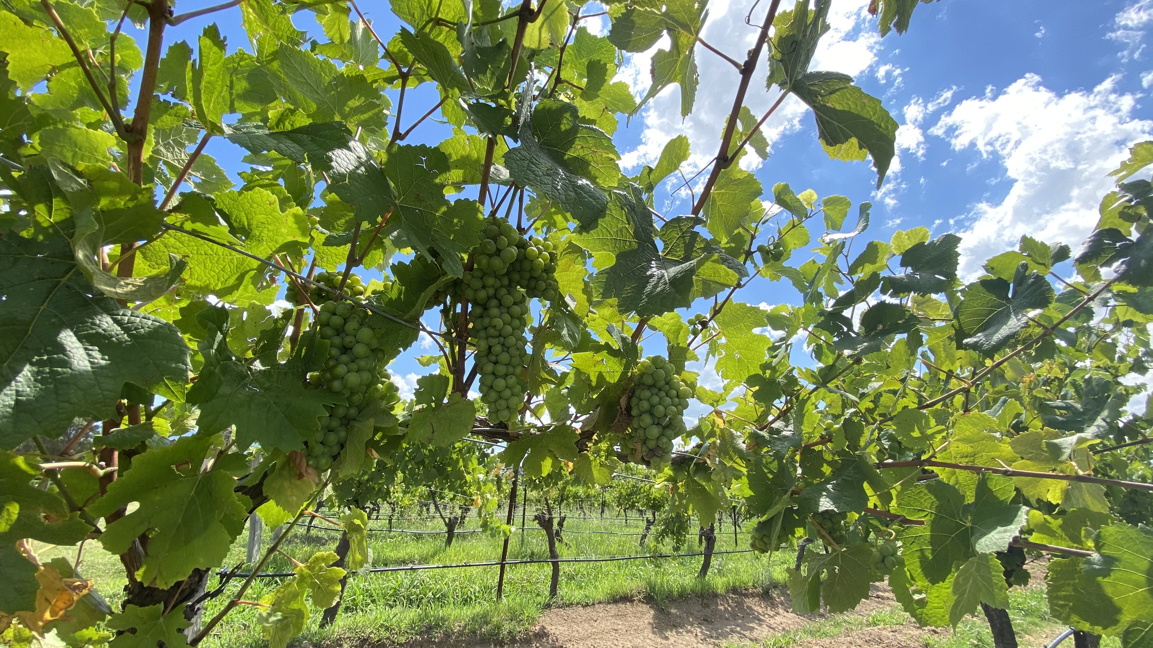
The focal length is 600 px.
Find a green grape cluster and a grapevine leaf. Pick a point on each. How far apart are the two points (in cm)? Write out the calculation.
Green grape cluster: at (498, 321), depth: about 48.8 cm
Grapevine leaf: at (174, 511), depth: about 45.2 cm
Offset in the image plane: about 28.0 cm
Depth offset = 48.8 - 45.2 = 3.6 cm
Straight-line distance = sqrt(offset in the image plane^2 + depth offset^2) = sqrt(28.0^2 + 3.6^2) = 28.2 cm
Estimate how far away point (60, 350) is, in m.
0.39
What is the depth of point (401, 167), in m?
0.45
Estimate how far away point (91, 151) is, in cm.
43.0
